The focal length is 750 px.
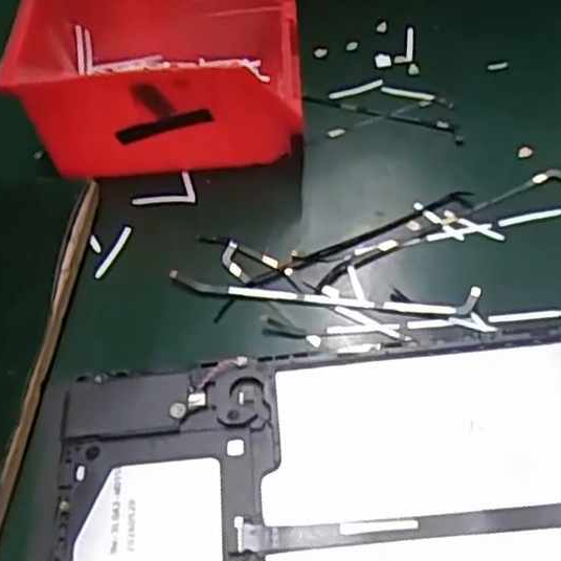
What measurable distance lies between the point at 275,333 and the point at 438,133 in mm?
152

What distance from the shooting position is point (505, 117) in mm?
421

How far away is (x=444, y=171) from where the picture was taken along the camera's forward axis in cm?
38.8

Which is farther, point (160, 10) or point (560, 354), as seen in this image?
point (160, 10)

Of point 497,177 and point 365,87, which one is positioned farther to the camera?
point 365,87

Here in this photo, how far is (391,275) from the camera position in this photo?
0.351 meters

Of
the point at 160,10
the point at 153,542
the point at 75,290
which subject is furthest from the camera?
the point at 160,10

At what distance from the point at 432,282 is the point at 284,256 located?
0.237 feet

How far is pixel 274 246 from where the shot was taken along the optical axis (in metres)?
0.370

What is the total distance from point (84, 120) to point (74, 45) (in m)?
0.096

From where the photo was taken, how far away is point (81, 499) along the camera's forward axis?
0.216 m

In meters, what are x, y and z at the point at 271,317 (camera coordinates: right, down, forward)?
(-0.004, 0.017, 0.340)

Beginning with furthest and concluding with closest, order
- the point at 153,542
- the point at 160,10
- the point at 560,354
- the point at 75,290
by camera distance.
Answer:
1. the point at 160,10
2. the point at 75,290
3. the point at 560,354
4. the point at 153,542

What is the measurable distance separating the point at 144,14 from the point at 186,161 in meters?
0.100

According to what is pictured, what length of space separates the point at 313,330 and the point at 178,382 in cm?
11.4

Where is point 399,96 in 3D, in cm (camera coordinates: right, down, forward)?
(6.8, -10.5, 42.9)

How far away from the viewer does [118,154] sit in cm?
39.5

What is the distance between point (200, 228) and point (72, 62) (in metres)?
0.148

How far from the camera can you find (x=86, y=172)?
0.404 metres

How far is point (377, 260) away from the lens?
0.358 meters

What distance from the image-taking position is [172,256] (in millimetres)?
371

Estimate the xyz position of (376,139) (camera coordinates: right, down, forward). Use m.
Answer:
(0.053, -0.077, 0.413)

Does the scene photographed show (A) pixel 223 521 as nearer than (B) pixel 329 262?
Yes
